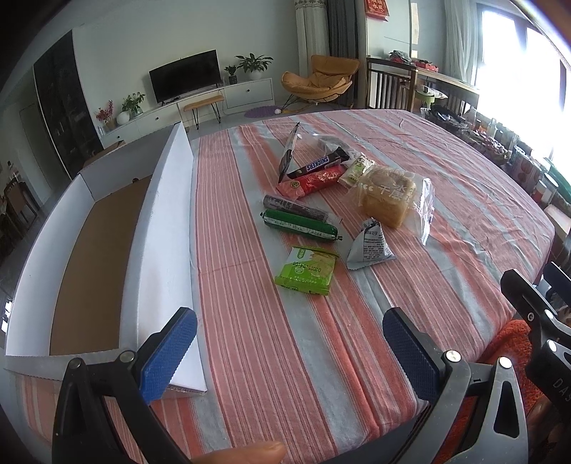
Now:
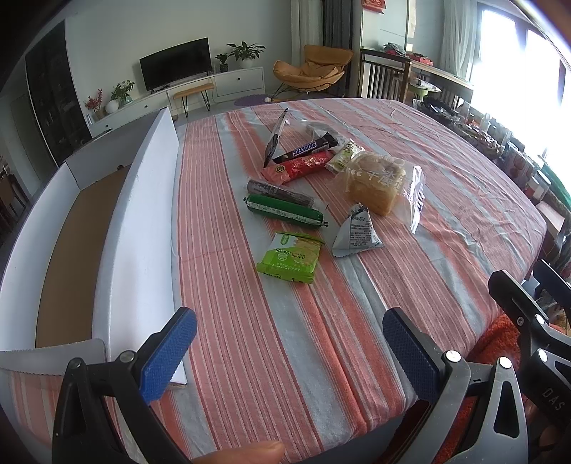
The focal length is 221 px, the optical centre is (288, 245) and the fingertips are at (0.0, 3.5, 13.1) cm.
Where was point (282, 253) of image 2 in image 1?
[299, 266]
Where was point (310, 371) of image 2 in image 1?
[326, 377]
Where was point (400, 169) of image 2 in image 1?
[410, 182]
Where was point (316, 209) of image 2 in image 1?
[330, 223]
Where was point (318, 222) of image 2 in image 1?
[333, 236]
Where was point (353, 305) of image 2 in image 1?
[366, 315]
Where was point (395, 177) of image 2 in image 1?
[406, 191]
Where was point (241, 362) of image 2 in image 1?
[260, 370]
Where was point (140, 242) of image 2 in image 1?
[163, 256]
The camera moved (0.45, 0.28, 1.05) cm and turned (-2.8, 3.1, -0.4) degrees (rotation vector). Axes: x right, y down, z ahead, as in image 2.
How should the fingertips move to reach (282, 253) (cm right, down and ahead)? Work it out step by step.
Match in image 1: (299, 266)
Lens distortion: small
With the camera's turn undone = (299, 266) rotated by (2.8, -3.1, 0.4) degrees = (287, 255)
Disparity in x = 287 − 282 = 5 px, too small to triangulate
Depth ≈ 21.6 cm
Right of the camera = (x − centre x) × depth ÷ focal length = (282 − 288) × 21.6 ÷ 221 = -0.6 cm
Down from the camera = (y − centre y) × depth ÷ focal length = (253 − 245) × 21.6 ÷ 221 = 0.8 cm
Offset = (right, down, depth) − fingertips = (-0.6, 0.8, 21.6) − (0.0, 3.5, 13.1) = (-0.6, -2.7, 8.5) cm
Would the fingertips close on that exact spot? no
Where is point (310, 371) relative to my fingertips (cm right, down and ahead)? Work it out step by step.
Match in image 1: (326, 377)
Lens distortion: too large to triangulate
Depth ≈ 15.6 cm
Right of the camera ≈ 1.8 cm
Down from the camera ≈ 10.1 cm
Offset = (right, down, depth) − fingertips = (1.8, 10.1, 15.6) − (0.0, 3.5, 13.1) = (1.8, 6.6, 2.5) cm
Would the fingertips close on that exact spot? no
